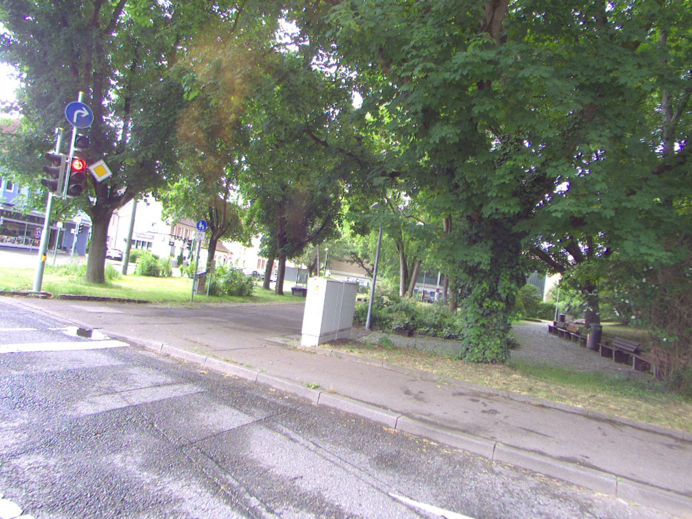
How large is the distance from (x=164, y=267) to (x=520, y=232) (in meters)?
29.7

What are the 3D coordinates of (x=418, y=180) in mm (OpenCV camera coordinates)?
(1343, -1393, 7902)

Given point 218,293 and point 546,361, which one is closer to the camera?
point 546,361

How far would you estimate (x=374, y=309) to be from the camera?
15.0 metres

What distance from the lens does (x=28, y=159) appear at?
1475 centimetres

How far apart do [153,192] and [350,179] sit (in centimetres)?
868

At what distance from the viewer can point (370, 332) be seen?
44.4ft

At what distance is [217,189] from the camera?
12716 millimetres

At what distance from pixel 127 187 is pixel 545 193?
13422 millimetres

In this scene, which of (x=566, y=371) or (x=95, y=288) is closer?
(x=566, y=371)

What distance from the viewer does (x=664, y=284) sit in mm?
7066

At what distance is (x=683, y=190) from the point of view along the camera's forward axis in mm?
6712

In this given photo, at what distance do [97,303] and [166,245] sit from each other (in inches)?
1977

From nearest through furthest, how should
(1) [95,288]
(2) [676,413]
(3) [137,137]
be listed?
(2) [676,413] → (3) [137,137] → (1) [95,288]

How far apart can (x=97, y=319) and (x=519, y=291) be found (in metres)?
8.45

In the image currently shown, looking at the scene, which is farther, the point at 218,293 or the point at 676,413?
the point at 218,293

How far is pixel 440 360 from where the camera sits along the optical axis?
8466 mm

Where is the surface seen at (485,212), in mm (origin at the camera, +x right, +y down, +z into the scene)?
(2198, -710, 6754)

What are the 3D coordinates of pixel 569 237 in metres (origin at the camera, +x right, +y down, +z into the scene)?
(4.18, -0.39, 8.01)

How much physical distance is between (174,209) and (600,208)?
25.7 metres

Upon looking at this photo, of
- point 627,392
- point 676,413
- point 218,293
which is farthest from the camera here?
point 218,293

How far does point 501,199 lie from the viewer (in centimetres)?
664

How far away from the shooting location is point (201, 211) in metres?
30.4
